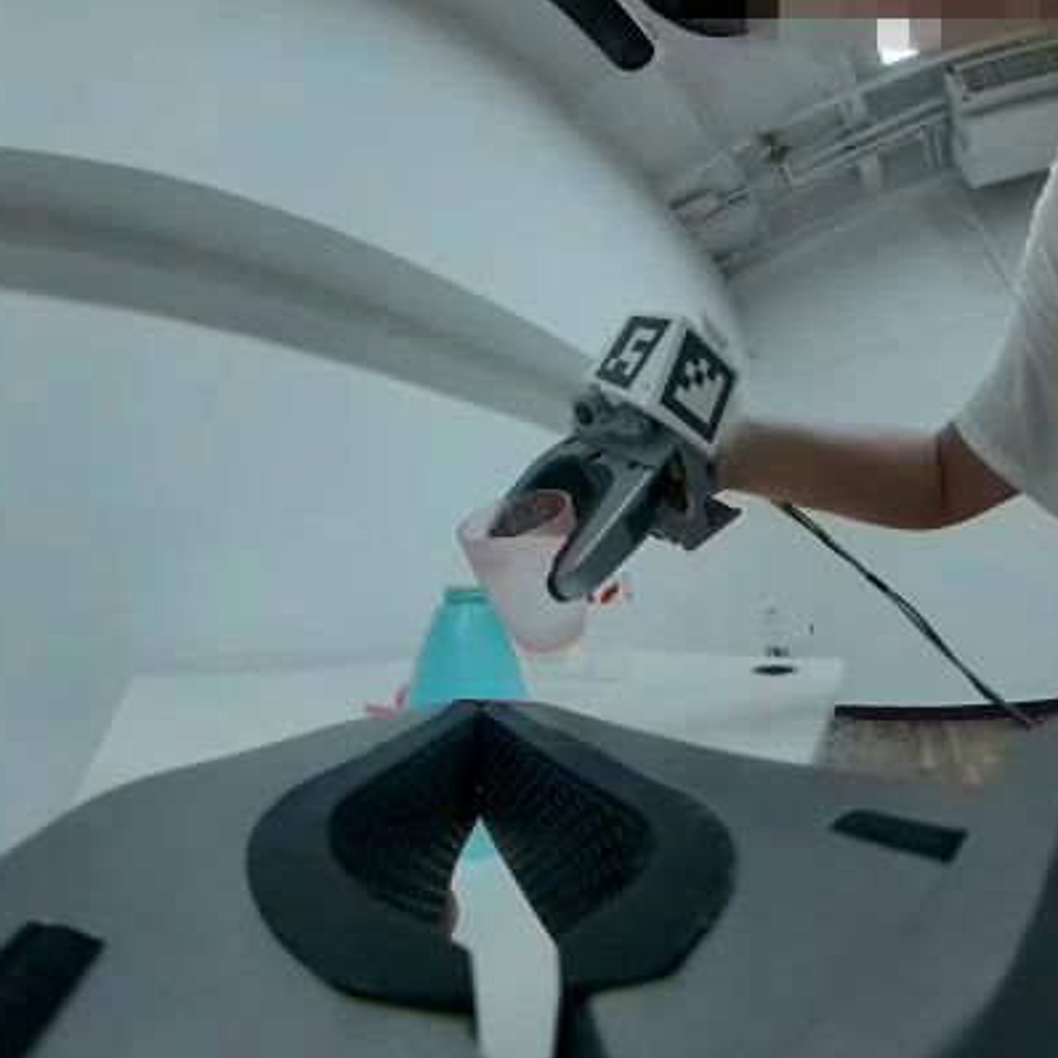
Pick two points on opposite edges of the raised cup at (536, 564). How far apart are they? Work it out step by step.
True size: about 11.4 cm
Edge pixels: (503, 498), (574, 641)
Apparent size = sqrt((574 - 503)^2 + (641 - 498)^2) = 160 px
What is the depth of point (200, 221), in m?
0.54
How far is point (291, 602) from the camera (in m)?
0.64
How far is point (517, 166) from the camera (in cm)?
106.0
